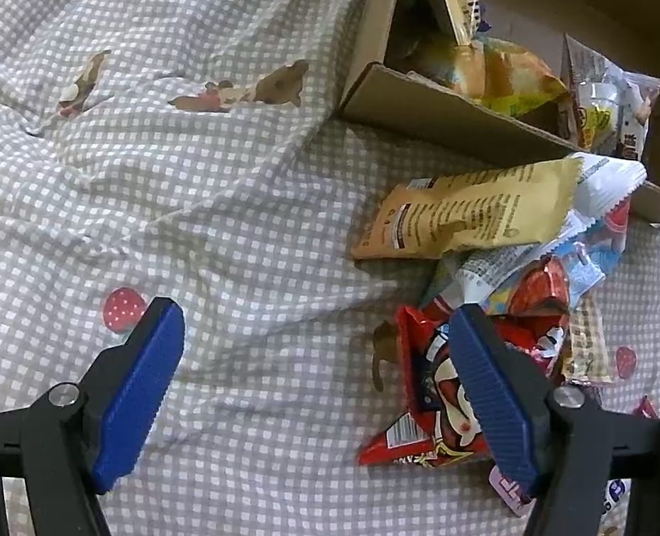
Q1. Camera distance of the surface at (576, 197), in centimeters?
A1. 17.1

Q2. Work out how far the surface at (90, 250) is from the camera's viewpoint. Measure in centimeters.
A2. 18.7

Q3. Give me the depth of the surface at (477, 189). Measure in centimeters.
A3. 18.2

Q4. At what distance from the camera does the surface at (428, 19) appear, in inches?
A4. 8.3

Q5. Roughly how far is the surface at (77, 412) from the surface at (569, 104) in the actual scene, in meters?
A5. 0.295

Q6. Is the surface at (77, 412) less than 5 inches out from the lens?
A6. Yes

